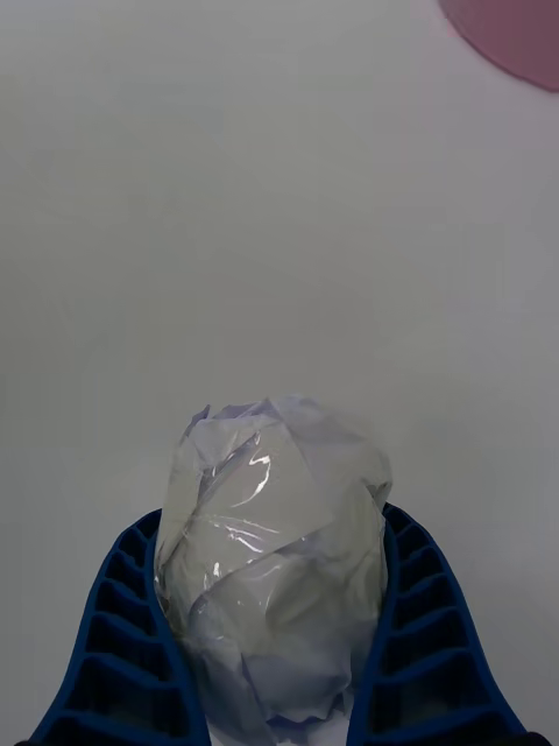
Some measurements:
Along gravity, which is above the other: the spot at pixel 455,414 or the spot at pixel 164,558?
spot at pixel 164,558

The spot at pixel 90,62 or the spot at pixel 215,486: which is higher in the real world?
spot at pixel 215,486

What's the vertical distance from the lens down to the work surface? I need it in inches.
6.7

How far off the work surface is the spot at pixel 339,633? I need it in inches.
2.7

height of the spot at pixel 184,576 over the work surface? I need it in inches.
2.6

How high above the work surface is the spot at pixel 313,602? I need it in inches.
2.9

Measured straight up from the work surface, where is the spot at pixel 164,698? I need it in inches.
3.0

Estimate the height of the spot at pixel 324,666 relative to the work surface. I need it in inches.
2.7

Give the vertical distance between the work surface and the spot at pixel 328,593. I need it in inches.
2.8

